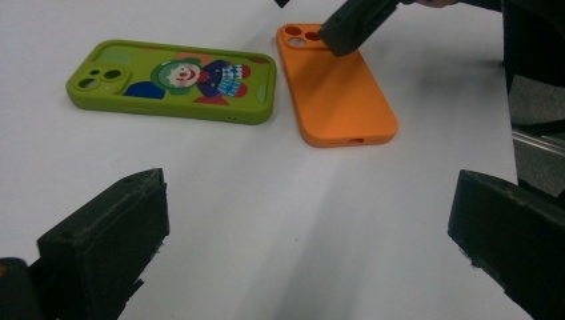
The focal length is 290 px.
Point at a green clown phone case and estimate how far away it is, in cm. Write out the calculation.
Position in the image: (145, 78)
Endpoints: (76, 72), (274, 90)
Size in pixels = sqrt((274 - 76)**2 + (90 - 72)**2) = 199 px
Physical size ~ 14.9 cm
Depth = focal length * physical size / size in pixels = 290 * 14.9 / 199 = 21.7 cm
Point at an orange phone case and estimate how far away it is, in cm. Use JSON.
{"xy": [345, 116], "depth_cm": 21.4}
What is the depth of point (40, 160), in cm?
17.9
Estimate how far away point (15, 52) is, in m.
0.24
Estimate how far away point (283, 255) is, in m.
0.16
